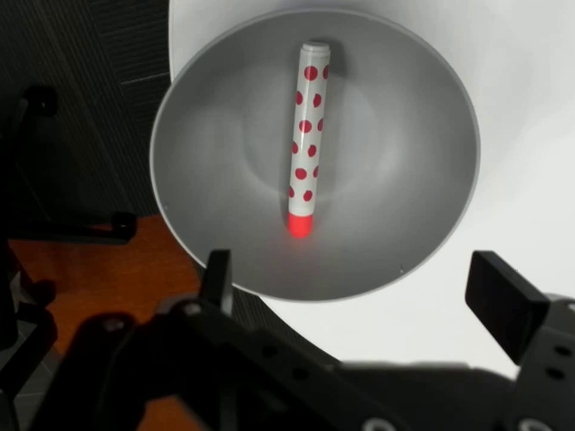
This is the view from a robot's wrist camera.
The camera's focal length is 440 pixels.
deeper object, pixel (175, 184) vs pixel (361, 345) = Pixel (361, 345).
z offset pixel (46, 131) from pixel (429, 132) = 79cm.
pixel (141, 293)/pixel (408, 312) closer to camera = Pixel (408, 312).
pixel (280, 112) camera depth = 28cm.
